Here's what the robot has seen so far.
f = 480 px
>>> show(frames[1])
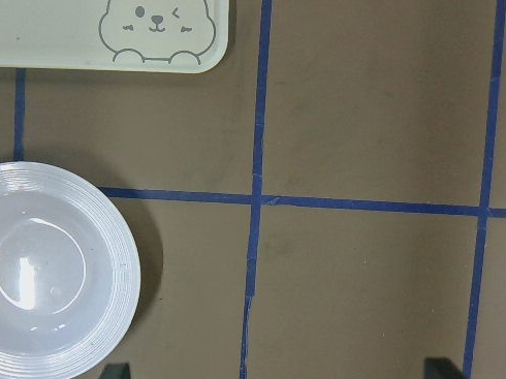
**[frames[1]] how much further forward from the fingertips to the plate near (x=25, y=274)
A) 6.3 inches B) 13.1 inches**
B) 13.1 inches

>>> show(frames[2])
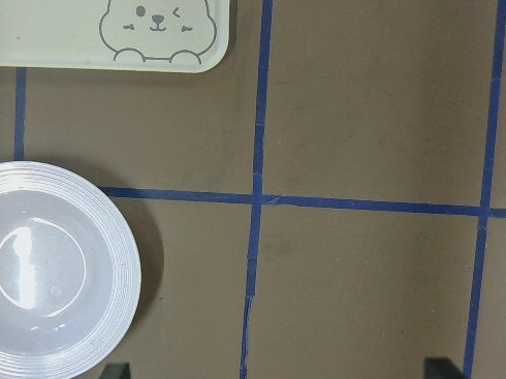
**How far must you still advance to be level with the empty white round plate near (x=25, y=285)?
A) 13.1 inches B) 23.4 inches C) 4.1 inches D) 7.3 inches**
A) 13.1 inches

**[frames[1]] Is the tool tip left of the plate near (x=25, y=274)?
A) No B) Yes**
A) No

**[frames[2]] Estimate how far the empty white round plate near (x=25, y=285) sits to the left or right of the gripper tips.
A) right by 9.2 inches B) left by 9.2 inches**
B) left by 9.2 inches

